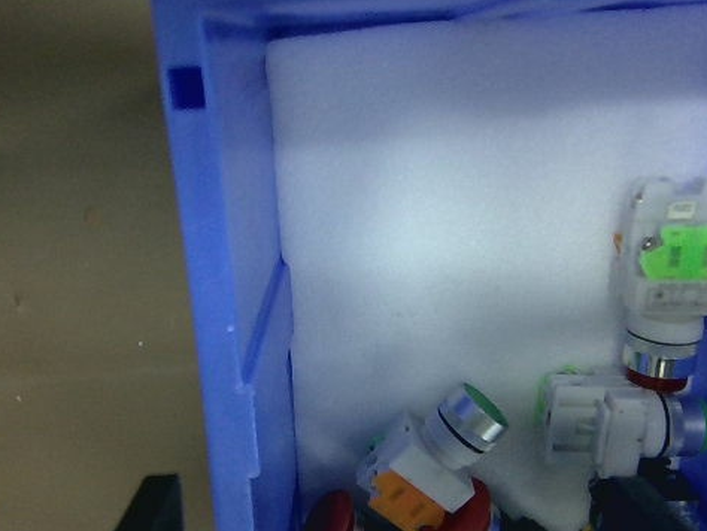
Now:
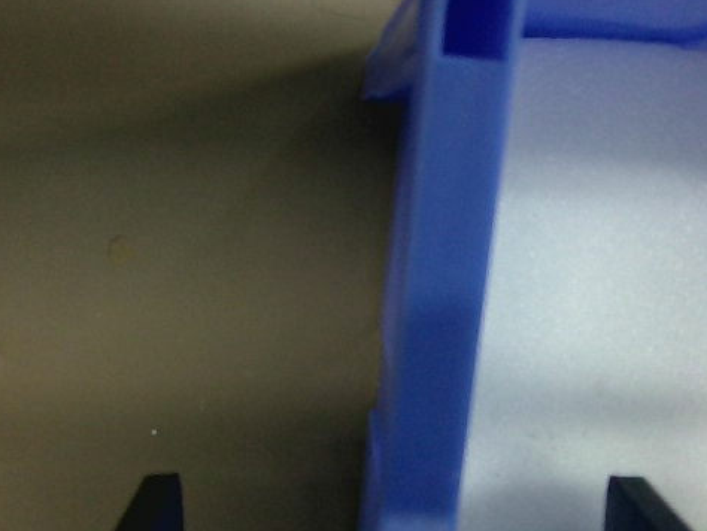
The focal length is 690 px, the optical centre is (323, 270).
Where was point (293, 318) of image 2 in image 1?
hidden
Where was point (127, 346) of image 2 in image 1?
[104, 286]
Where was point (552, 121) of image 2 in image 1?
[372, 88]
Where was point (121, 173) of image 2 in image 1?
[78, 167]
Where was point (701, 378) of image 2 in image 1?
[515, 259]
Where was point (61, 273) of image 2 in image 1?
[51, 242]
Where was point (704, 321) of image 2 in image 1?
[511, 217]
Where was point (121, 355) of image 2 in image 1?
[101, 293]
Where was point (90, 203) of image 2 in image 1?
[61, 191]
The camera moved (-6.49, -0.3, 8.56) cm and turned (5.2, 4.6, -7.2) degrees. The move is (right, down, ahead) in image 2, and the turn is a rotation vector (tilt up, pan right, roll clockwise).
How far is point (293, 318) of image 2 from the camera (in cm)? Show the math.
Same point in image 1: hidden, so can't triangulate
Depth by eye ≈ 22.2 cm
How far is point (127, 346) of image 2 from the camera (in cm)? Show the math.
Same point in image 1: (104, 286)
Lens distortion: small
Without the rotation = (104, 286) rotated by (-5.2, -4.6, 7.2) degrees = (36, 318)
Shift in x = 36 − 127 = -91 px
Pixels from centre = 36 − 323 = -287 px
Depth = (focal length × move right − pixels from centre × move ahead) / shift = (690 × (-6.49) − (-287) × 8.56) / (-91) = (-4478.1 − (-2456.72)) / (-91) = -2021.38 / (-91) = 22.2 cm
